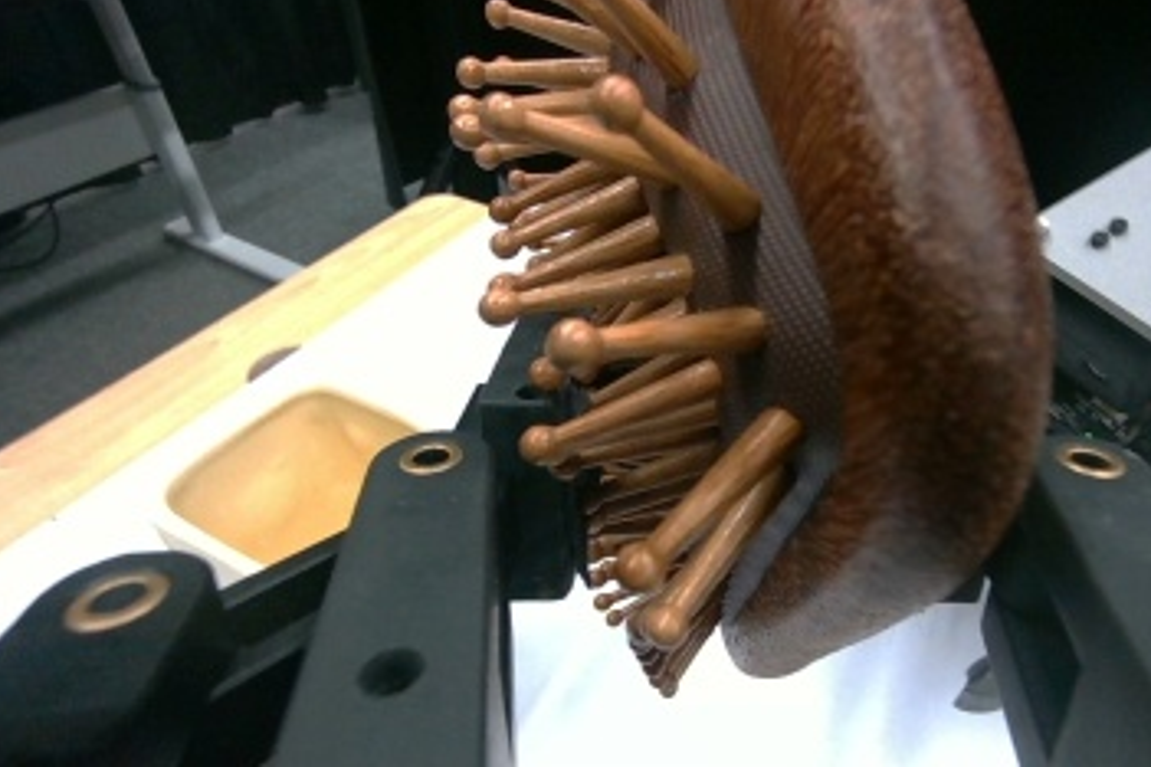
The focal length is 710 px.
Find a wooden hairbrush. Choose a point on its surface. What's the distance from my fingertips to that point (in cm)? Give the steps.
Where the fingertips would meet: at (733, 414), depth ≈ 11.2 cm
Wooden hairbrush: at (778, 234), depth ≈ 6.6 cm
Ahead = object depth - fingertip depth = 6.6 - 11.2 = -4.6 cm
Right of the fingertips ≈ 0.0 cm
Down from the fingertips ≈ -1.9 cm
Distance = sqrt(ahead^2 + right^2 + down^2) = sqrt((-4.6)^2 + 0.0^2 + (-1.9)^2) = 5.0 cm
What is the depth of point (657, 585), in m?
0.072
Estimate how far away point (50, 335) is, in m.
1.405
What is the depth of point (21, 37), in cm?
143.1
